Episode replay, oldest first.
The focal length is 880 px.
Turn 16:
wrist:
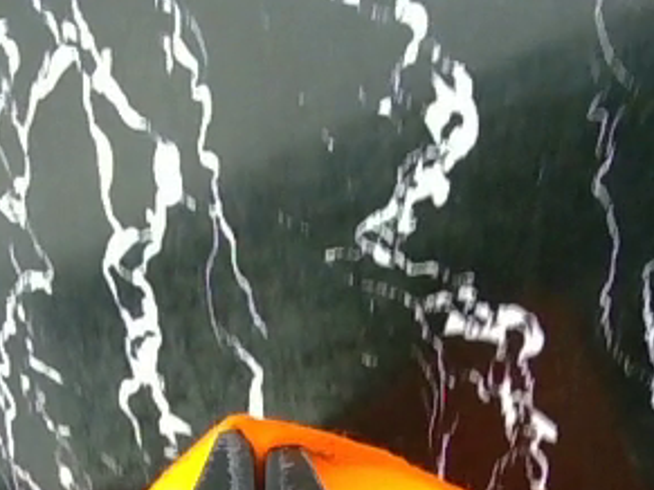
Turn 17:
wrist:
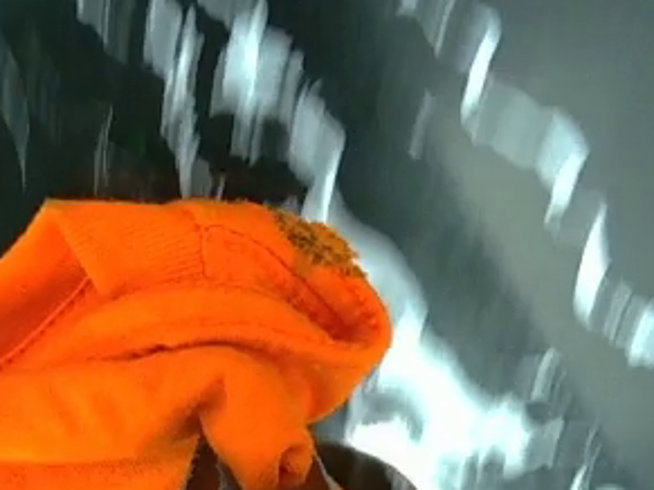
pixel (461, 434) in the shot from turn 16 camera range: 0.291 metres
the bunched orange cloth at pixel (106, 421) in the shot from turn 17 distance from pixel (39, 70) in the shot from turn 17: 0.056 metres
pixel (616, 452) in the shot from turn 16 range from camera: 0.275 metres
